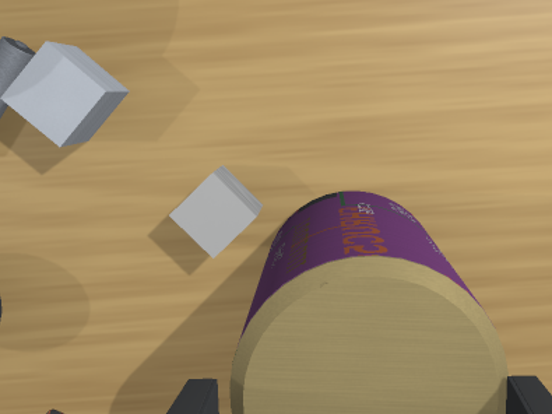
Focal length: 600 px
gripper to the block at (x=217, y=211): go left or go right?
It's left for the block at (x=217, y=211).
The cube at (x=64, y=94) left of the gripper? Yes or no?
yes
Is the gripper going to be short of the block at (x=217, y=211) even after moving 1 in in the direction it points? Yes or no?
yes
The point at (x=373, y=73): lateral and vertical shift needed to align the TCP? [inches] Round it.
Approximately 0 in right and 3 in up.
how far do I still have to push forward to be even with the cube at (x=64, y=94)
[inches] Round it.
About 3 in.
